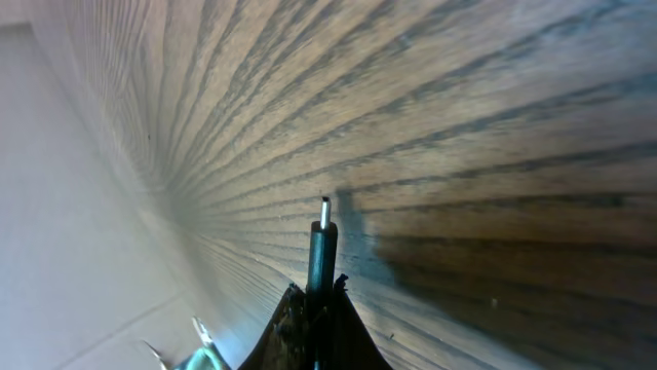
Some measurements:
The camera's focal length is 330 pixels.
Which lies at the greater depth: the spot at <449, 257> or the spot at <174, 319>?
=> The spot at <174, 319>
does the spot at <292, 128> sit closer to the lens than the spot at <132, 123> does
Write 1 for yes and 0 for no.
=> 1
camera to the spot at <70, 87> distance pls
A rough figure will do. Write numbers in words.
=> Fifty-seven centimetres
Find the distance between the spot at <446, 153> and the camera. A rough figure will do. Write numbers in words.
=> Six centimetres
